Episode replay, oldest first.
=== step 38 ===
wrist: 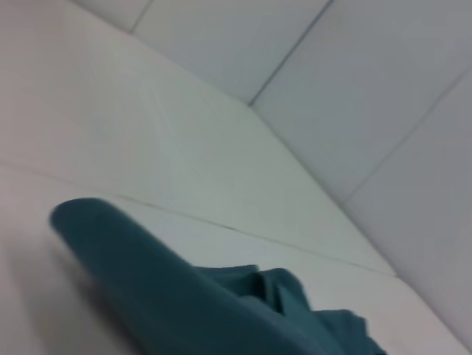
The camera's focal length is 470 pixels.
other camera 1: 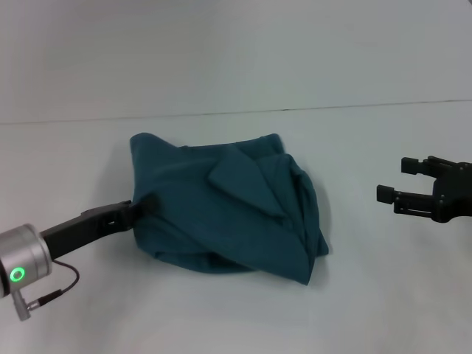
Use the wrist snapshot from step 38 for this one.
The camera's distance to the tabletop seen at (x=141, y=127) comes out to 23.9 in.
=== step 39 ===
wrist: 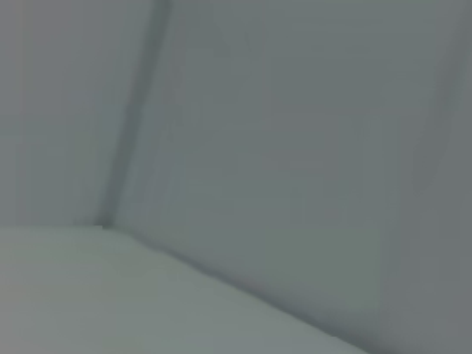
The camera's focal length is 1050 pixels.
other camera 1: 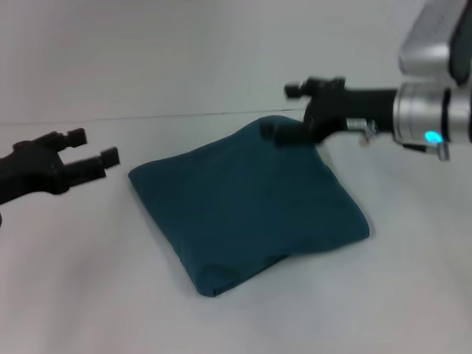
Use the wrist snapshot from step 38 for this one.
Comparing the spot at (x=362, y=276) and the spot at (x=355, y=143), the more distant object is the spot at (x=355, y=143).
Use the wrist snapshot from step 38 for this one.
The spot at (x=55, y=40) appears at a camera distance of 25.8 in.
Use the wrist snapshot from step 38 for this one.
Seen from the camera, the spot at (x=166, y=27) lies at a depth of 39.6 in.
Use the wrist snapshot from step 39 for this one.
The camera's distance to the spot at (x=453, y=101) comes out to 40.4 in.
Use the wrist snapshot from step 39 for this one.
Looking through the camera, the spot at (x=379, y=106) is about 42.4 in away.
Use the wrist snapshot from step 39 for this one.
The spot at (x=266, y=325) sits 41.9 in from the camera.
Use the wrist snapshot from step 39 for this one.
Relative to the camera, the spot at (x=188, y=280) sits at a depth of 45.7 in.
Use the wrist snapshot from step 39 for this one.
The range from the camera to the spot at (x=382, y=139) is 42.3 in.
